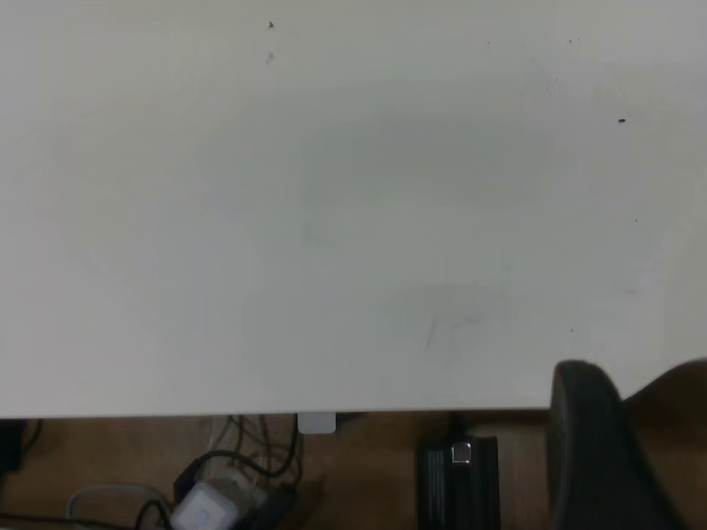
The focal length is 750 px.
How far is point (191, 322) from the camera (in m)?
0.409
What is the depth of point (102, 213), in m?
0.427
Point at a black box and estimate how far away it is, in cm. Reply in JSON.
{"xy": [458, 482], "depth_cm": 114.9}
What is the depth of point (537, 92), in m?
0.432
